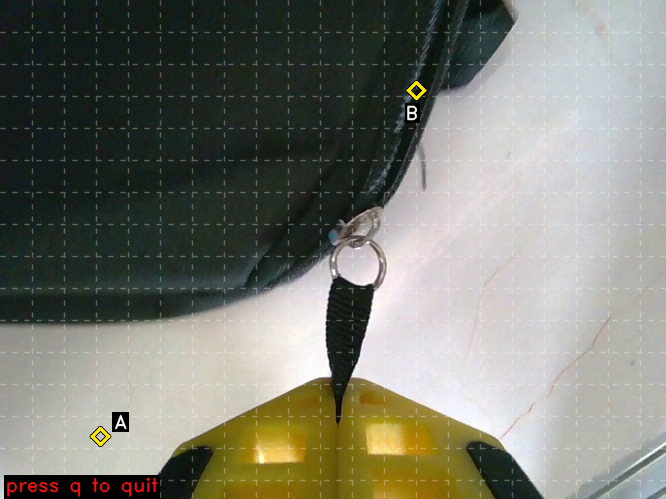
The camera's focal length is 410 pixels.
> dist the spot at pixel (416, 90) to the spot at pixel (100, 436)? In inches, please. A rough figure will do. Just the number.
8
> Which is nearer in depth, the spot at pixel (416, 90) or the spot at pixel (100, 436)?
spot at pixel (416, 90)
